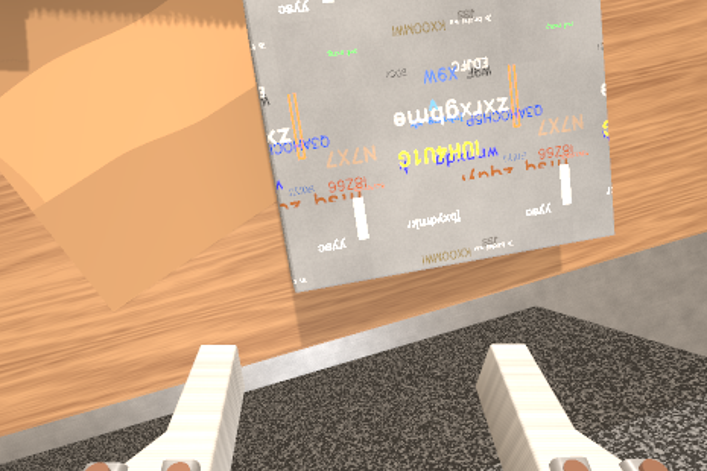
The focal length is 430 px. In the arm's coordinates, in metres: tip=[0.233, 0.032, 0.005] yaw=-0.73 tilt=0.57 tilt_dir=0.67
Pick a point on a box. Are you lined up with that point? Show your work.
Box: at (432, 110)
Spot straight below the gripper: (323, 305)
Offset right in the image ≈ 0.034 m
Offset up in the image ≈ 0.079 m
Image right, in the arm's axes = (cos(yaw), sin(yaw)) = (cos(-0.73), sin(-0.73)) = (0.745, -0.667)
Image up, in the arm's axes = (-sin(yaw), cos(yaw)) = (0.667, 0.745)
Move = offset right · image right + offset up · image up = 0.034 · (0.745, -0.667) + 0.079 · (0.667, 0.745) = (0.078, 0.036) m
Goal = tip + move = (0.233, 0.032) + (0.078, 0.036) = (0.311, 0.068) m
Length of the move = √(0.078² + 0.036²) = 0.086 m
Lined up (within 0.02 m)? 0.086 ≥ 0.02, so no
